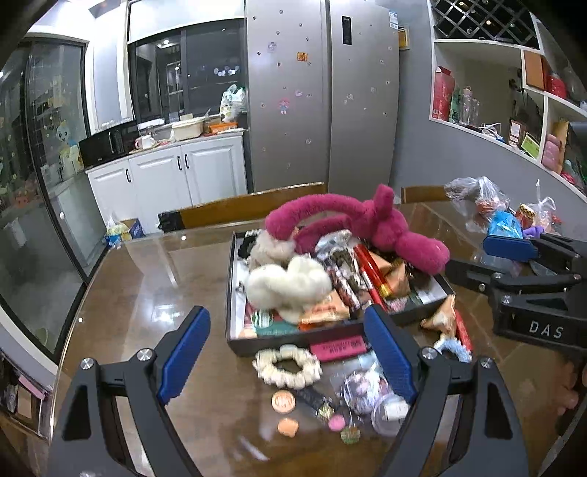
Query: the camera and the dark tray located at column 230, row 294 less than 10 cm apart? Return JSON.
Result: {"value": false}
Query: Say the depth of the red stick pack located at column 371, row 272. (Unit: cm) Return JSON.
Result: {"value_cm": 28.4}
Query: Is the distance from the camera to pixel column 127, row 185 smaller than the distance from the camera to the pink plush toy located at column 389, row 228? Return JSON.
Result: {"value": false}
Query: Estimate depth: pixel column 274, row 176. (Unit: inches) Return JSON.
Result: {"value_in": 48.9}
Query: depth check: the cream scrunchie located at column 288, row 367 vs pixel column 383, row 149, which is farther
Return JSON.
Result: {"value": "pixel column 383, row 149"}
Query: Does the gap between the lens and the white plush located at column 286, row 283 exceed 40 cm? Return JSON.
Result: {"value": false}
